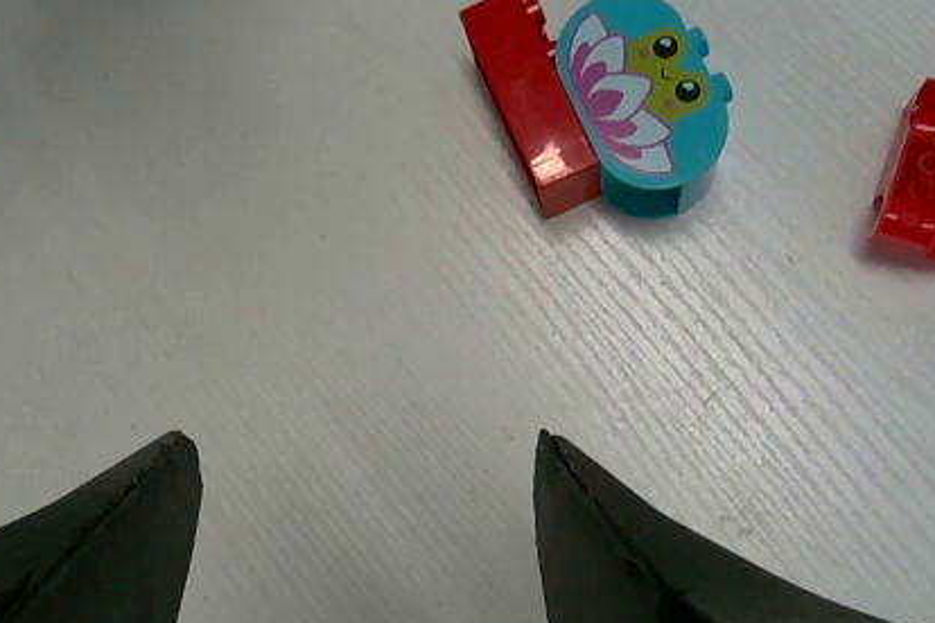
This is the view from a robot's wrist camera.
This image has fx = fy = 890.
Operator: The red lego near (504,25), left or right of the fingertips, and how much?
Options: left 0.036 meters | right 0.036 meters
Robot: right 0.036 meters
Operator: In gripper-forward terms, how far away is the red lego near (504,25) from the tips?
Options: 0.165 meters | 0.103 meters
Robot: 0.165 meters
